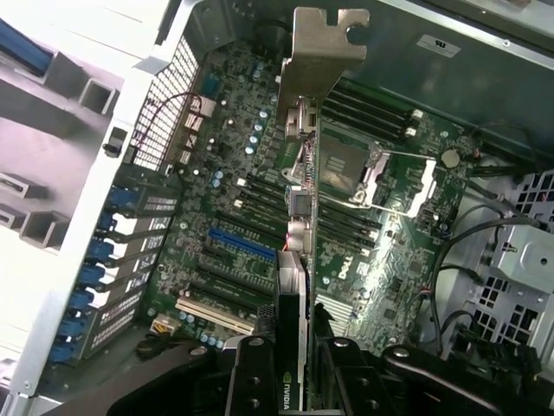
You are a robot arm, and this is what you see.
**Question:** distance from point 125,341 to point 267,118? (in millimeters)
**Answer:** ~265 mm

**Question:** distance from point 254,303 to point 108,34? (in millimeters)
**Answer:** ~349 mm

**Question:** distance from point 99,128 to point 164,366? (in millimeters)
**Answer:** ~364 mm

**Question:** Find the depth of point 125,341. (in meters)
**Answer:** ~0.32 m

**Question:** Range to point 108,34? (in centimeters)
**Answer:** ~39 cm

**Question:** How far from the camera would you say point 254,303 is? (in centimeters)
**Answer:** ~37 cm

